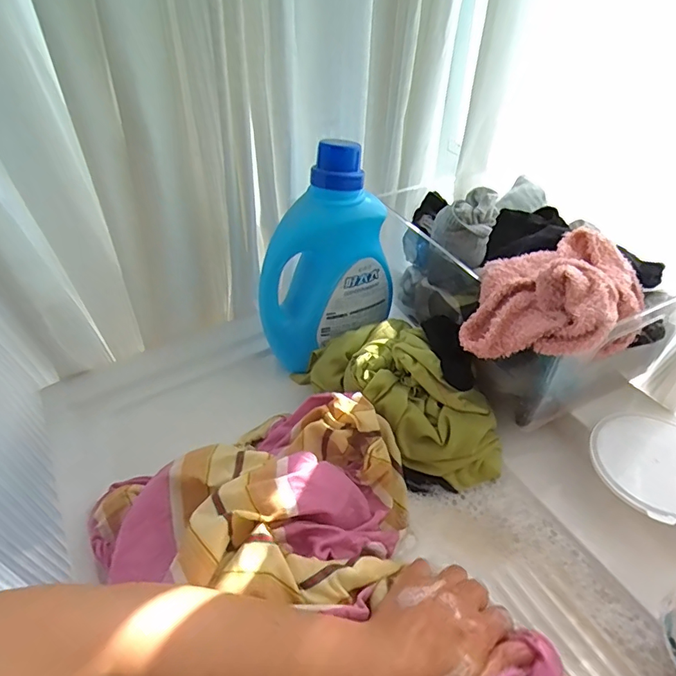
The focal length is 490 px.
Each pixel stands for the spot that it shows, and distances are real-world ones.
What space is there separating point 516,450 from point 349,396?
215mm

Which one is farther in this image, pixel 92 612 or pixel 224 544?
pixel 224 544

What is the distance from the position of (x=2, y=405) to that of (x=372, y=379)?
0.71m

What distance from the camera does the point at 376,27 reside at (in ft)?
1.97

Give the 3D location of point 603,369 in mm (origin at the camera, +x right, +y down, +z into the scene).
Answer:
(289, 35, 532)

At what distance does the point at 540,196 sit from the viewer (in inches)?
25.39

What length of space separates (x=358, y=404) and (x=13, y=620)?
34.6 cm

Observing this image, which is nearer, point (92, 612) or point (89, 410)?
point (92, 612)

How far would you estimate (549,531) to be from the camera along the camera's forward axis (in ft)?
1.65

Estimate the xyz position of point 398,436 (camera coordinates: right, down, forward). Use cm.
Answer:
(6.5, 10.7, 53.3)

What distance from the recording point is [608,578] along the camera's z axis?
47.1 centimetres

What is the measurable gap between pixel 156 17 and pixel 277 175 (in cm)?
20.9

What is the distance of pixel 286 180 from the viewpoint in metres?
0.64

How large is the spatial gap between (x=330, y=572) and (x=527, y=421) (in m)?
0.26

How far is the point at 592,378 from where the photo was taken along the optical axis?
0.53m

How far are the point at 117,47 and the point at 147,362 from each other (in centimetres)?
40.7

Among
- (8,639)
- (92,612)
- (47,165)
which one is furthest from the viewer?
(47,165)

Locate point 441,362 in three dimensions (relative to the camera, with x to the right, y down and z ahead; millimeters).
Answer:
(112, 27, 527)

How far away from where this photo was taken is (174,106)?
1.831 ft

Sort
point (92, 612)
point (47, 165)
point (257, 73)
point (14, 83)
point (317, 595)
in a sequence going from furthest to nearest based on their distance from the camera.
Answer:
point (47, 165), point (257, 73), point (14, 83), point (317, 595), point (92, 612)

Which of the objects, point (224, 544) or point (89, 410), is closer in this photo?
point (224, 544)

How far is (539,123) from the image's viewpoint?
681 mm

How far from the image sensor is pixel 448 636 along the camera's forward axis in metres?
0.36
